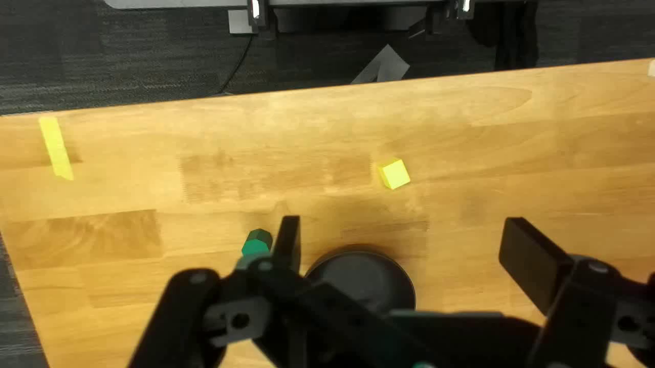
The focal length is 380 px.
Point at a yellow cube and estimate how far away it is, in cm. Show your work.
Pixel: (394, 174)
Edge pixels: (388, 162), (399, 186)
Apparent size = sqrt((399 - 388)^2 + (186 - 162)^2) = 26 px
Physical size: about 3.6 cm
Distance = focal length * physical size / apparent size = 380 * 3.6 / 26 = 52.6 cm
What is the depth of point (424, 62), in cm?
130.2
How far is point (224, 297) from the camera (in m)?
0.109
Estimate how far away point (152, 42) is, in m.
1.246
